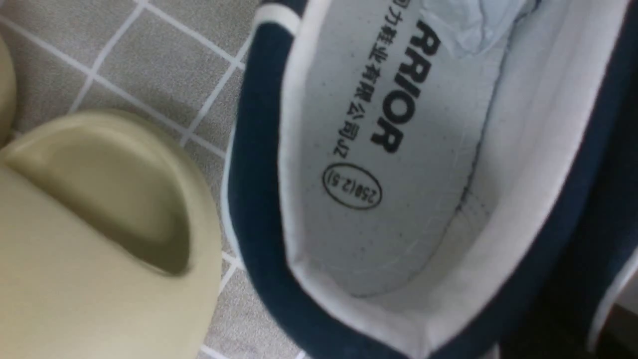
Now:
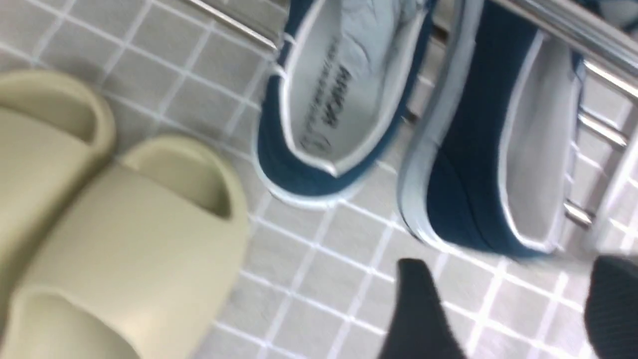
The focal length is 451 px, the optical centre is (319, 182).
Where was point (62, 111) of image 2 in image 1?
out of view
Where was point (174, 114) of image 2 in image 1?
[117, 72]
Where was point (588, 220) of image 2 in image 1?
out of view
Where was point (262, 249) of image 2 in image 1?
[239, 302]
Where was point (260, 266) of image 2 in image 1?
[234, 329]
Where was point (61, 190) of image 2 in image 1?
out of view
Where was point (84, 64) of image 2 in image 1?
out of view
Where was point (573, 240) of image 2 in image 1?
out of view
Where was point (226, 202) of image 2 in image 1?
[183, 232]
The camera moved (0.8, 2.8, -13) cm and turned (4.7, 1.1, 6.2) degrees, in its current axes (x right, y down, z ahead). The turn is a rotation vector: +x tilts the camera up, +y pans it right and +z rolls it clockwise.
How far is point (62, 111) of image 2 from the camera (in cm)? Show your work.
Same point in image 1: out of view, so can't triangulate
Estimated depth ≈ 31.6 cm
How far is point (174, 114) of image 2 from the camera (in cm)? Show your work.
Same point in image 1: (117, 72)
Lens distortion: small
Without the rotation = (117, 72) rotated by (-4.7, -1.1, -6.2) degrees = (101, 132)
Parallax in x = 101 − 174 = -73 px
Pixels from centre = 101 − 319 = -218 px
Depth = (focal length × move right − pixels from centre × move ahead) ÷ parallax = (451 × 0.8 − (-218) × (-13)) ÷ (-73) = (360.8 − 2834) ÷ (-73) = -2473.2 ÷ (-73) = 33.9 cm
